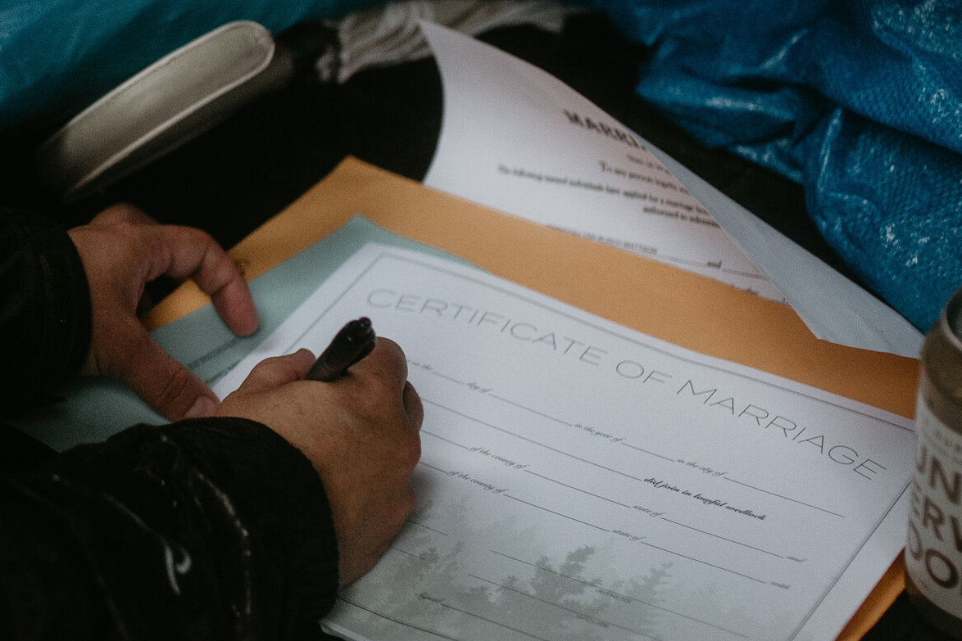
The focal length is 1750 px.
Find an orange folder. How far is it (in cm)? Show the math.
Location: (594, 295)
Endpoints: (318, 184), (908, 411)
Size in the image = sqrt((908 - 318)**2 + (411 - 184)**2) = 632 px
True size ~ 26.8 cm
Depth = focal length * true size / size in the image = 1750 * 26.8 / 632 = 74.2 cm
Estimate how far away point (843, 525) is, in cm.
61.7
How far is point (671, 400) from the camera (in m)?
0.678
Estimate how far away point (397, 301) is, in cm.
74.3
